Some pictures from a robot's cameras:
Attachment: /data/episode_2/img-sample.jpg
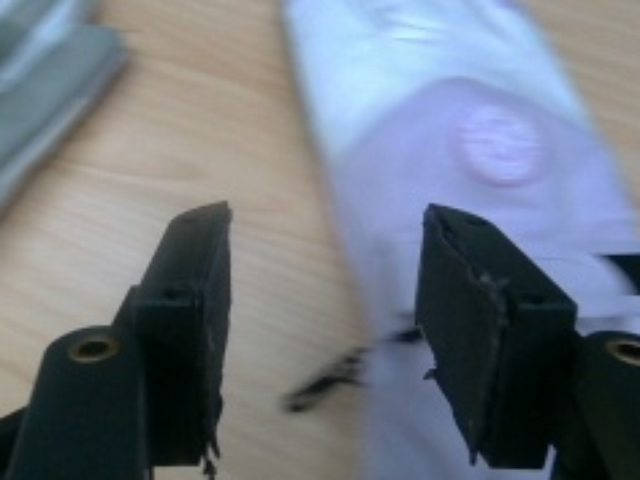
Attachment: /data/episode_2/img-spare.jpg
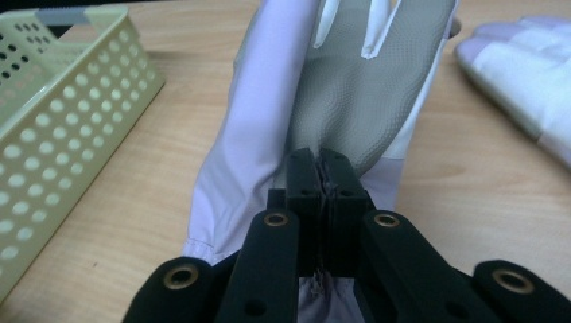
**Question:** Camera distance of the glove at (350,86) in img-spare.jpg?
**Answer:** 12.3 cm

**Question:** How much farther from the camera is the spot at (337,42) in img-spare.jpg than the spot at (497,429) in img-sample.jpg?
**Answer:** 4.8 cm

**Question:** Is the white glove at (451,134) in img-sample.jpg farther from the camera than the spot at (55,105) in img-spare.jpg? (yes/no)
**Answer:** no

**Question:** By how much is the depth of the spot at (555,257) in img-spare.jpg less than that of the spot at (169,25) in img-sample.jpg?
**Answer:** 11.4 cm

